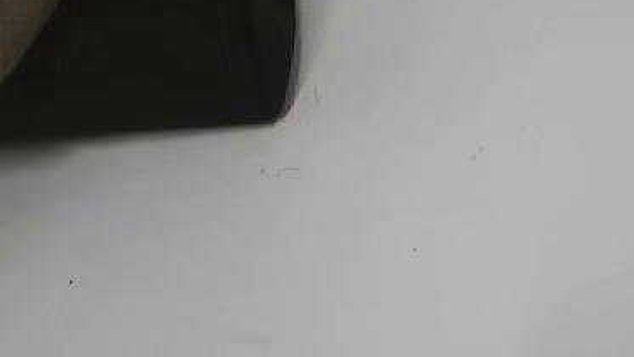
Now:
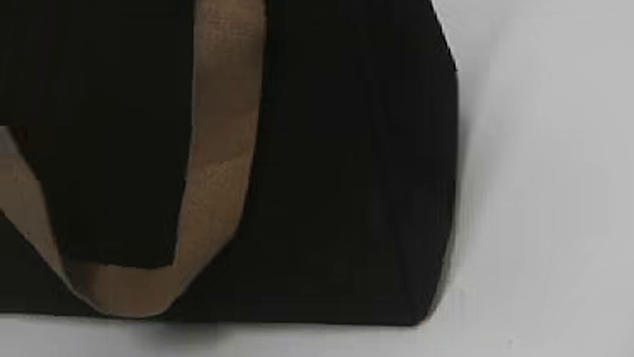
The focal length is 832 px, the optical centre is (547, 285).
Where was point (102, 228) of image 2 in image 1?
out of view
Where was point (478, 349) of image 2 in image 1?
[340, 137]
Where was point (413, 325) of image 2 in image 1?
[268, 123]
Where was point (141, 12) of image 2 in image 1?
out of view
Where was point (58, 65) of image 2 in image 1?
out of view
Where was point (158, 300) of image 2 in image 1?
out of view
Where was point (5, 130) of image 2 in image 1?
out of view
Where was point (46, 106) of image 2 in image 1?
out of view
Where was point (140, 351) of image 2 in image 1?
out of view
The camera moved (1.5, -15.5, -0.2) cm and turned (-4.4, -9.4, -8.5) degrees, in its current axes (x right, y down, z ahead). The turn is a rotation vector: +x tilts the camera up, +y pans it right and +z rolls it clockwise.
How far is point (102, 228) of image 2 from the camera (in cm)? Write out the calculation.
In image 1: out of view, so can't triangulate
Depth by eye ≈ 38.3 cm
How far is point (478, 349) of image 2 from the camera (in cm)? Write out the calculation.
In image 1: (340, 137)
Lens distortion: small
With the camera's turn undone = (340, 137) rotated by (4.4, 9.4, 8.5) degrees = (506, 56)
Shift in y = 56 - 349 = -293 px
Pixels from centre = 56 - 285 = -229 px
Depth = (focal length × move down - pixels from centre × move ahead) / shift = (832 × (-15.5) - (-229) × (-0.2)) / (-293) = (-12896 - 45.8) / (-293) = -12941.8 / (-293) = 44.2 cm
